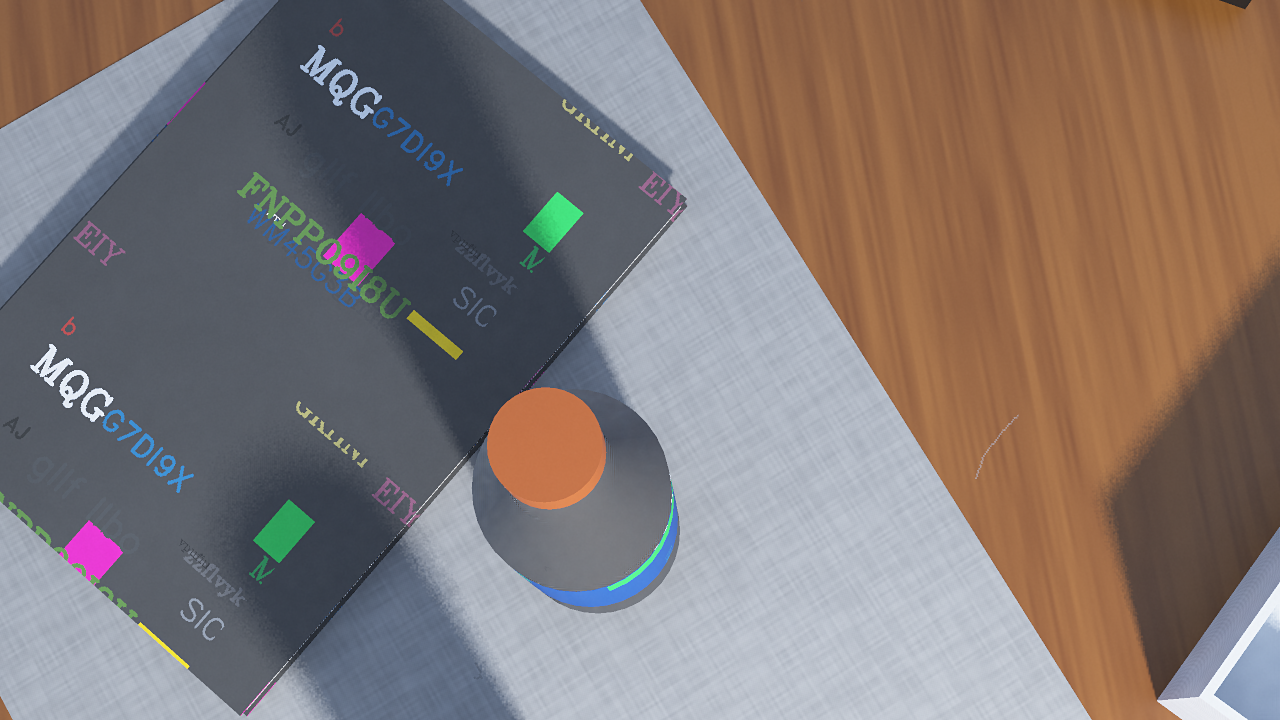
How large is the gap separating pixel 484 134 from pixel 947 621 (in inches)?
9.73

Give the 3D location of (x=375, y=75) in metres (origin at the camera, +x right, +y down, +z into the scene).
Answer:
(-0.099, -0.107, 0.798)

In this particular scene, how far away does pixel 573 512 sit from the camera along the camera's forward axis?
0.579 meters

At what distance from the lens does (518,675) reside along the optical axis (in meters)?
0.768

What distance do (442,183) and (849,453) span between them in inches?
7.12

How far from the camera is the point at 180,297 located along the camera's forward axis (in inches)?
30.93

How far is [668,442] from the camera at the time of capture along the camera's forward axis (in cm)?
78.0

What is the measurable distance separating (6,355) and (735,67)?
0.960ft

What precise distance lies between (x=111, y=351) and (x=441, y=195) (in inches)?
5.30

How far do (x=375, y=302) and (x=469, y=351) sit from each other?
0.130 feet

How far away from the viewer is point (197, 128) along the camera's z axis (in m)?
0.797

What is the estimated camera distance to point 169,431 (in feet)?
2.548

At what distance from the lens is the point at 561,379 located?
2.579 ft

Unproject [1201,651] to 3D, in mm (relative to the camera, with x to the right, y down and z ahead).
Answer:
(196, 102, 741)

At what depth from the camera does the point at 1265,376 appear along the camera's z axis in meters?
0.776

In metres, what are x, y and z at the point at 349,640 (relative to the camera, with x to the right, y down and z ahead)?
(-0.106, 0.102, 0.772)

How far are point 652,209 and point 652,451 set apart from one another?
174 millimetres

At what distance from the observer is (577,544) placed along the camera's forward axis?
61.0 cm
